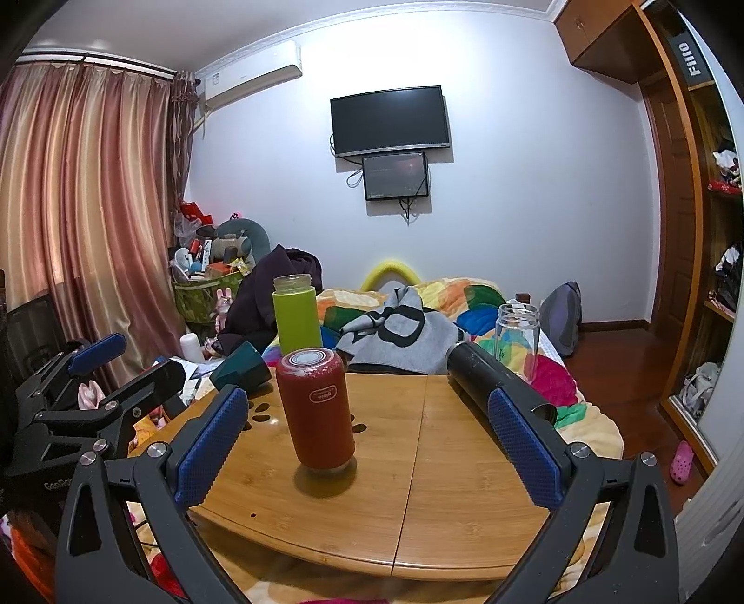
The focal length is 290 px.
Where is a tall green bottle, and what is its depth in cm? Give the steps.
Position in the image: (295, 307)
Edge pixels: (275, 317), (316, 310)
Apparent span = √((316 − 275)² + (317 − 310)²) = 42 px
Real span ≈ 5.8 cm
Depth = focal length × real span ÷ apparent span = 290 × 5.8 ÷ 42 = 40.0 cm
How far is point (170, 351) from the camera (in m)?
1.681
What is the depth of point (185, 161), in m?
1.842
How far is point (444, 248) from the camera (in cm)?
180.2
